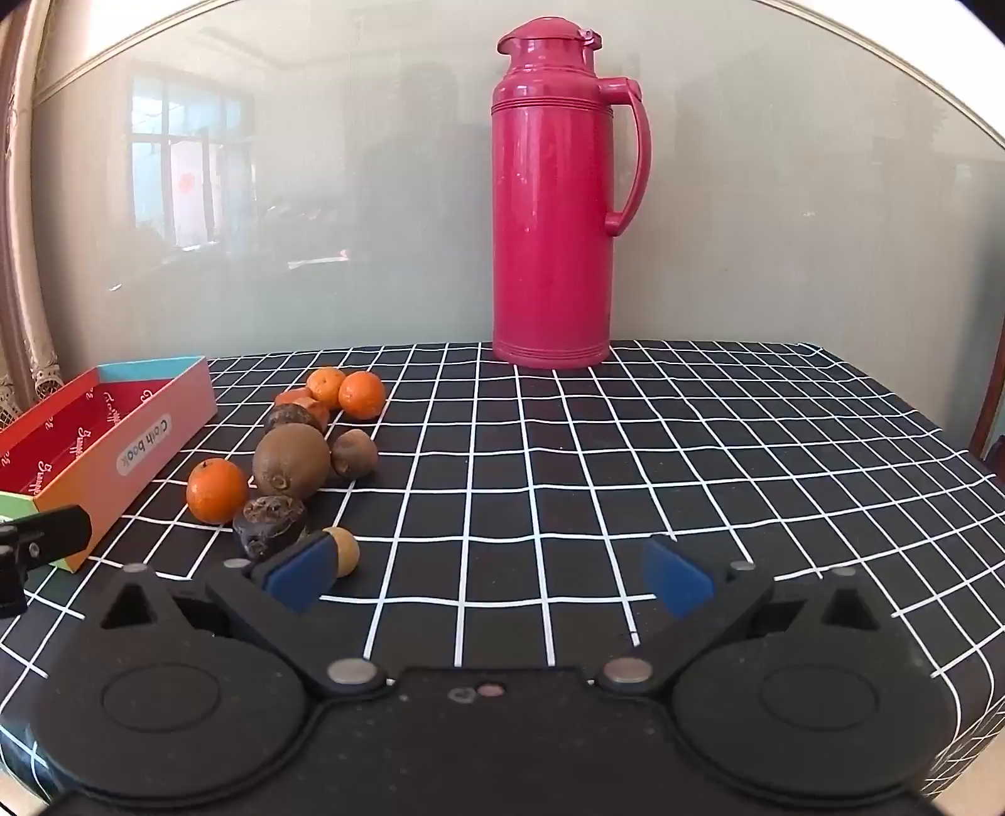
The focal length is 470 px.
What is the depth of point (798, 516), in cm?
24.6
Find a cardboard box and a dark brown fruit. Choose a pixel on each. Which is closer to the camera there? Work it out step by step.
Cardboard box: pixel (92, 457), depth ≈ 21.9 cm
Dark brown fruit: pixel (353, 451), depth ≈ 28.8 cm
Depths: 21.9 < 28.8
Answer: cardboard box
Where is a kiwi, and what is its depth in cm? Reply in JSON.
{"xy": [291, 463], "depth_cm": 25.4}
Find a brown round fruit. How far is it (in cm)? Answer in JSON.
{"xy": [350, 548], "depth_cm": 21.5}
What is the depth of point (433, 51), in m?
0.423
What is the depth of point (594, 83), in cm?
35.5
